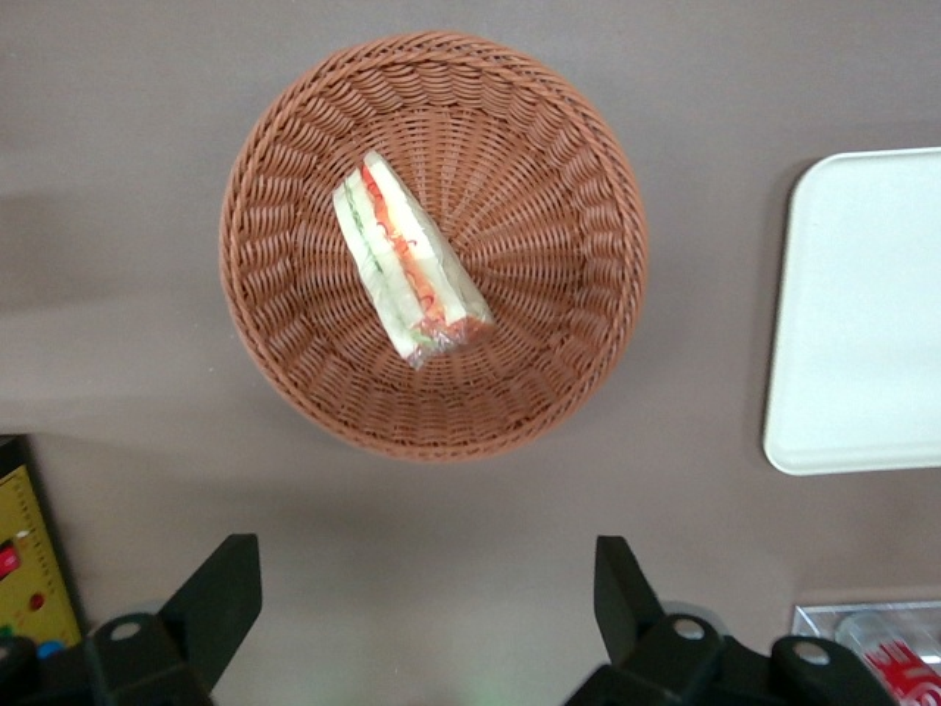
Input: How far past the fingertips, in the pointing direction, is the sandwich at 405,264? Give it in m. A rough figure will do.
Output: 0.19 metres.
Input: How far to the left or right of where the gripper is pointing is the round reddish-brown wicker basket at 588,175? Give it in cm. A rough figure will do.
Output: Right 9 centimetres.
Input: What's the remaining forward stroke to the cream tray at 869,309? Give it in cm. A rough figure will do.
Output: 30 centimetres.
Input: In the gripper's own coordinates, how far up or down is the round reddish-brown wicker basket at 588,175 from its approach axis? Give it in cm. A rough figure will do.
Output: Up 14 centimetres.
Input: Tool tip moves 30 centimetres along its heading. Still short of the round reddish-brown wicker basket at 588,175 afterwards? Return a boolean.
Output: False
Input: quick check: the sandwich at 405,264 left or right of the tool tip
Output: Left.
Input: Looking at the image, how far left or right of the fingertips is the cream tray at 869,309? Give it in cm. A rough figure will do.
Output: Right 33 centimetres.
